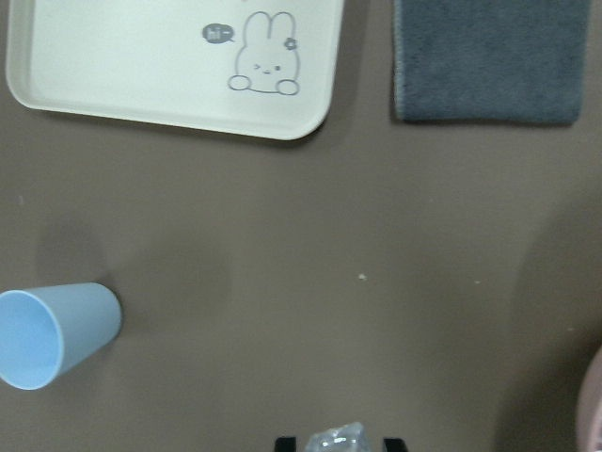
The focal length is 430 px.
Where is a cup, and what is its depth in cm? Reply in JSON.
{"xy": [85, 324], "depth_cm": 35.0}
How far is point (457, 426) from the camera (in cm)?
32.9
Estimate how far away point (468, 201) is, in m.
0.317
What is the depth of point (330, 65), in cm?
33.2
